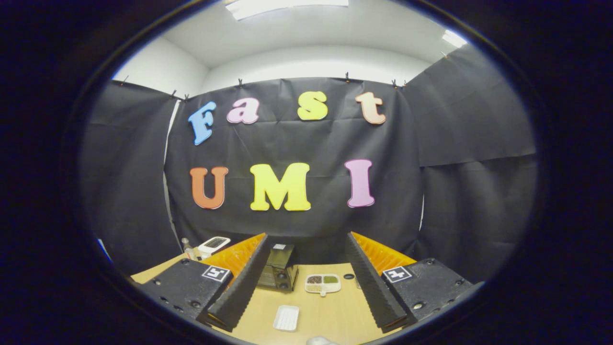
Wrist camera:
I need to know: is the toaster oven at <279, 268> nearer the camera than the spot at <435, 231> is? yes
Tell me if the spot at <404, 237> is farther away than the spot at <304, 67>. no
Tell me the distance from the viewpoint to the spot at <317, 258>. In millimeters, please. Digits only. 790
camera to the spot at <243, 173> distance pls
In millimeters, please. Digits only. 878
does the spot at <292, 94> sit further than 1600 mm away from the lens no
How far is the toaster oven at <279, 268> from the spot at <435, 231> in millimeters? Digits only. 845
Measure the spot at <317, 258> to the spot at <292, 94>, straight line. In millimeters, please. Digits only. 1220
